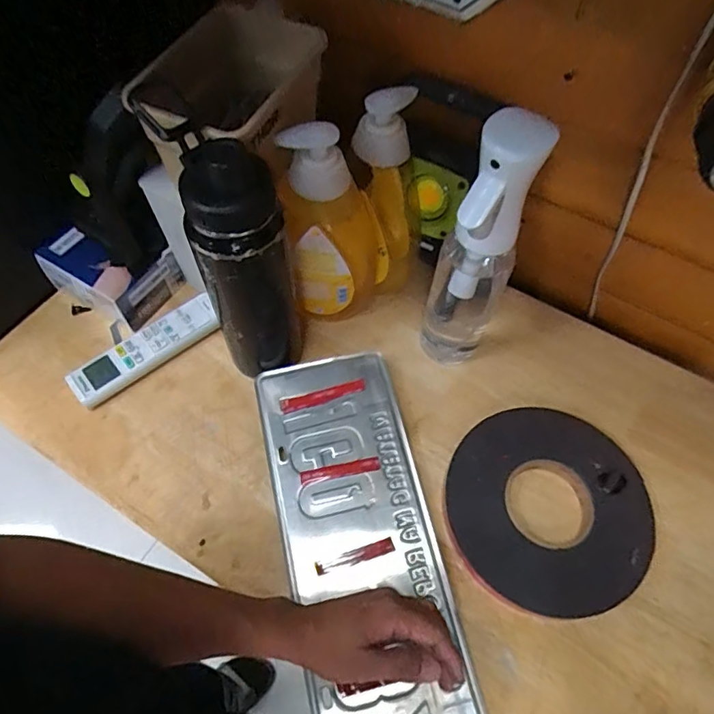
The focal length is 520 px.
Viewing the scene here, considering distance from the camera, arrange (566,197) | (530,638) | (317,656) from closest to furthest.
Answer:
1. (317,656)
2. (530,638)
3. (566,197)

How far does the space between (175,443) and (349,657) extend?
0.871 feet

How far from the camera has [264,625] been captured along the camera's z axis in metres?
0.386

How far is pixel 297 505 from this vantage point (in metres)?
0.491

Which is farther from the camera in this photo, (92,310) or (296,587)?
(92,310)

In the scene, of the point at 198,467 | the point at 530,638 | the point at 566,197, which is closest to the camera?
the point at 530,638

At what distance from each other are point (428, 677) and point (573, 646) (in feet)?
0.489

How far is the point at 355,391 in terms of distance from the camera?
544mm

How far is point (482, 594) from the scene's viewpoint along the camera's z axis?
1.530 ft

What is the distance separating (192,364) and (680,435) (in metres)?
0.524

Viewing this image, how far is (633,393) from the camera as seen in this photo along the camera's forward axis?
56.9 centimetres

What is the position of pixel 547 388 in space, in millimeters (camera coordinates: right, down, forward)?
(210, 35, 577)

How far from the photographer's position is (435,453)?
1.758 feet

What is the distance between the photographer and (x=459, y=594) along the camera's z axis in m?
0.463

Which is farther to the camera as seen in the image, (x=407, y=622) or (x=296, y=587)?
(x=296, y=587)

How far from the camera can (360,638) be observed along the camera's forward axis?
381mm

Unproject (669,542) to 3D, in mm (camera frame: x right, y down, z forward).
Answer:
(293, 174, 488)

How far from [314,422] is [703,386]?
1.418ft

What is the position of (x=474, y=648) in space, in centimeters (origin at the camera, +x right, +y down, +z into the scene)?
(10.1, 24.9, 44.5)

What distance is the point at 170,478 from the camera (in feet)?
1.674

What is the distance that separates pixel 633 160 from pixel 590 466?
300 millimetres

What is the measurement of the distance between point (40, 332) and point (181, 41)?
0.356 metres

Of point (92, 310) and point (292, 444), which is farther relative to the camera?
point (92, 310)
